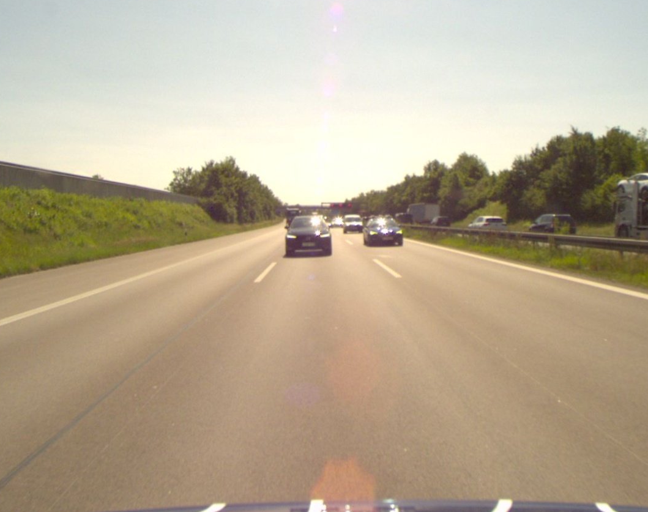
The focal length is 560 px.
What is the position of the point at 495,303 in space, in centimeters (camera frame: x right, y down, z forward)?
(313, 84, 1039)

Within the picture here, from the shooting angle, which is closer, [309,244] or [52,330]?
[52,330]

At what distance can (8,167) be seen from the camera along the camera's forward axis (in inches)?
1313

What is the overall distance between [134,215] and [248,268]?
109ft

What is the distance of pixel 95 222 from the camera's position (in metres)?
37.8

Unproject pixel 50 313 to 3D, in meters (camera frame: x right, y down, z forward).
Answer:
(-5.29, 1.09, 10.69)

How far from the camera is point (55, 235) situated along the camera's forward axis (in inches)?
1211

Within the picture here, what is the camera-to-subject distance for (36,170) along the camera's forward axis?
120 feet

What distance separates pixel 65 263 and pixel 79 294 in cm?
930

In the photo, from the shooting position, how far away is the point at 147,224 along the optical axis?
155 feet

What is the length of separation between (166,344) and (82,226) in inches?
1174

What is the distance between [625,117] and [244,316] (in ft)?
21.1

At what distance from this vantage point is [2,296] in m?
13.5

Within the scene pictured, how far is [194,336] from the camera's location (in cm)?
812

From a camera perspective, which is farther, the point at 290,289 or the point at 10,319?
the point at 290,289

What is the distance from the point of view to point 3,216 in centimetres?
2809

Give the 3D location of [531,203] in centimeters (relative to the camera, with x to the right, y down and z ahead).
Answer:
(2853, -741, 7747)

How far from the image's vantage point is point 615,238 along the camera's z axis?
17.1ft

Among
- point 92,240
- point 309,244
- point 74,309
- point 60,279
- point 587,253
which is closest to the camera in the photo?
point 587,253

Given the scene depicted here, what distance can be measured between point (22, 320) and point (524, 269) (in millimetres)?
12722

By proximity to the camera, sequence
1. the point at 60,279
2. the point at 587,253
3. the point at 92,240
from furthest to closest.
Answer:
the point at 92,240 > the point at 60,279 > the point at 587,253

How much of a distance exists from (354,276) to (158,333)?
776 centimetres

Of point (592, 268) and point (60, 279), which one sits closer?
point (592, 268)
